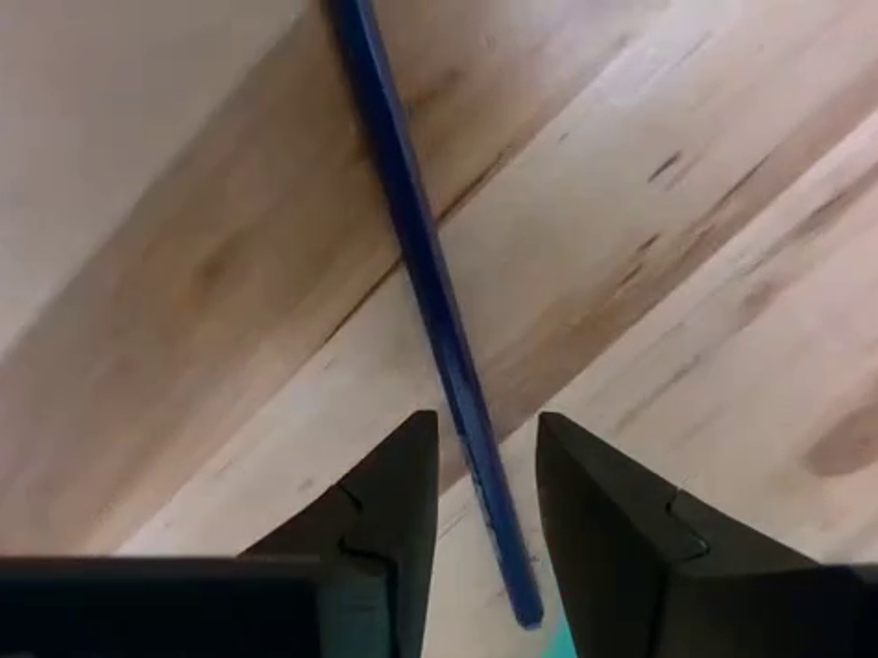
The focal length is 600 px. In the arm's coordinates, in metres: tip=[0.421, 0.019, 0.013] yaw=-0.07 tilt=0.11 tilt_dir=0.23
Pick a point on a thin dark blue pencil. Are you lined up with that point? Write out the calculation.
Thin dark blue pencil: pixel (411, 241)
Going straight down, the gripper lands at: (483, 405)
Offset right in the image ≈ -0.014 m
Offset up in the image ≈ 0.035 m
Image right, in the arm's axes = (cos(yaw), sin(yaw)) = (cos(-0.07), sin(-0.07)) = (0.998, -0.070)
Image up, in the arm's axes = (-sin(yaw), cos(yaw)) = (0.070, 0.998)
Move = offset right × image right + offset up × image up = -0.014 × (0.998, -0.070) + 0.035 × (0.070, 0.998) = (-0.012, 0.036) m
Goal = tip + move = (0.421, 0.019) + (-0.012, 0.036) = (0.409, 0.055) m
Length of the move = √((-0.012)² + 0.036²) = 0.038 m
Lined up (within 0.02 m)? 0.038 ≥ 0.02, so no
